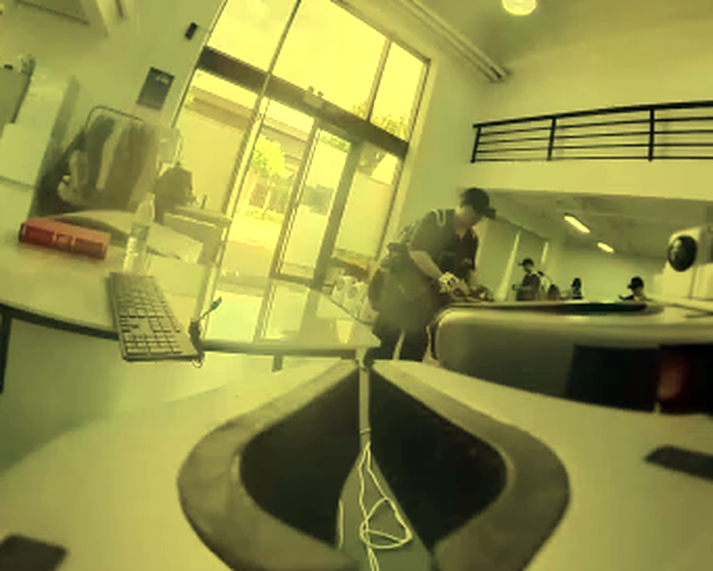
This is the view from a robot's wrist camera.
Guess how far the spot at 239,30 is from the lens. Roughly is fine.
10 feet
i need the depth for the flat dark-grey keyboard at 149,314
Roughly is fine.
2 feet
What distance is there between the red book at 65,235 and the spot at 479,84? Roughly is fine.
22 feet
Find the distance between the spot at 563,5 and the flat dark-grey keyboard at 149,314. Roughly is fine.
22 feet
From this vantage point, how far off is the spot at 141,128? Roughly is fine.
8 feet
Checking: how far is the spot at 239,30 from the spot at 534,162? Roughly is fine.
16 feet
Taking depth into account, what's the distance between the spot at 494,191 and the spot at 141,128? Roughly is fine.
17 feet
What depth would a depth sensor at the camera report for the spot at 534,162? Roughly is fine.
14 feet
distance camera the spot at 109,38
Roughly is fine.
7 feet
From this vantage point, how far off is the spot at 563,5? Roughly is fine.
11 feet
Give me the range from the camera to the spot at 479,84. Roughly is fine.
17 feet
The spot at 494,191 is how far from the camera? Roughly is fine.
16 feet
